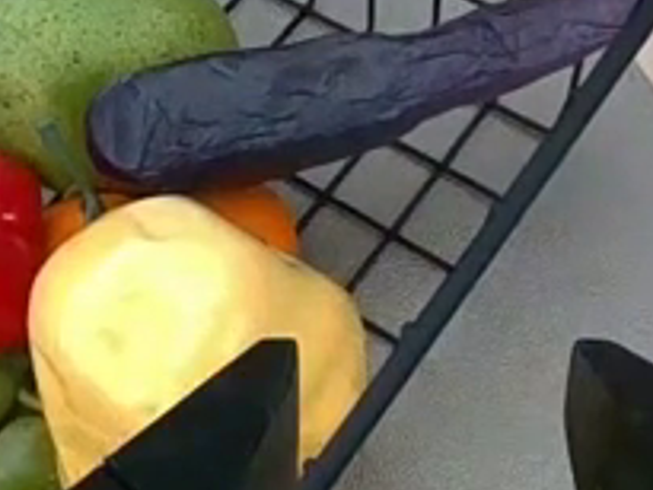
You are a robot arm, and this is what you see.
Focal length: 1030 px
### camera to point (377, 389) distance pls
Looks like 19.3 centimetres.

### Camera-to-point (87, 138) range?
27.9 centimetres or so.

### How far is point (377, 389) to point (30, 399)?
11.6 centimetres

### i need the depth for point (425, 65)
Looks like 27.5 centimetres.

### Along the viewing direction, how far away is point (425, 202)?
It's roughly 33.3 centimetres from the lens.

### Please tell me the depth of point (482, 478) as seen from the camera.
Looks like 29.2 centimetres.

### Estimate the distance from the camera to point (237, 202).
Close to 28.6 centimetres.

